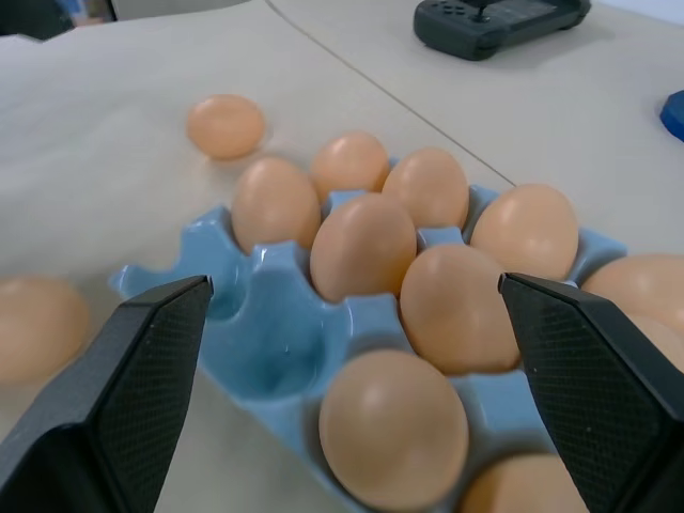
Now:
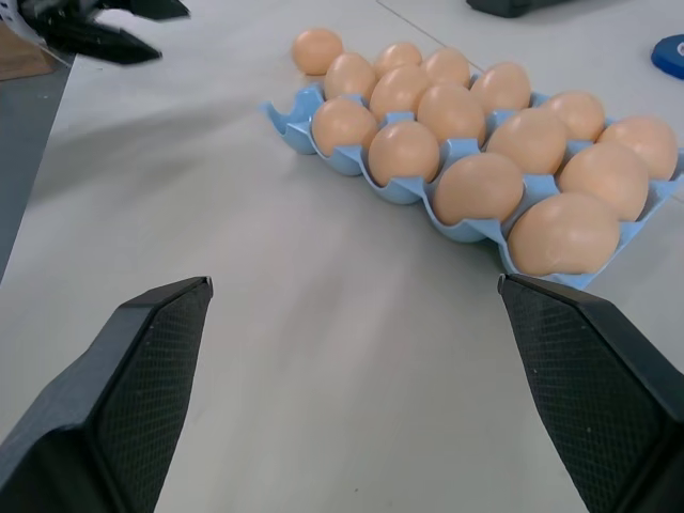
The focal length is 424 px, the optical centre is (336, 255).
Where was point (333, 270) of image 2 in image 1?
out of view
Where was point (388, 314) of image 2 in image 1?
out of view
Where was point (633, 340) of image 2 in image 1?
on the gripper
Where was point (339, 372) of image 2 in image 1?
out of view
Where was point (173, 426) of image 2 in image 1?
on the gripper
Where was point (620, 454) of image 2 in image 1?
on the gripper
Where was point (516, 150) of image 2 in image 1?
hidden
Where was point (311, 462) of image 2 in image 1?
out of view
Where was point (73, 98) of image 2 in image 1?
out of view
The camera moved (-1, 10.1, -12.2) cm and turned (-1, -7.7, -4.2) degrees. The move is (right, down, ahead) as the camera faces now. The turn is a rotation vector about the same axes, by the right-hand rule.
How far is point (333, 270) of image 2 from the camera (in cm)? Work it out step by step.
Match in image 1: out of view, so can't triangulate
Estimated depth: about 22.8 cm
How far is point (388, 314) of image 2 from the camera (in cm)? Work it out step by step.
Match in image 1: out of view, so can't triangulate
Estimated depth: about 20.6 cm
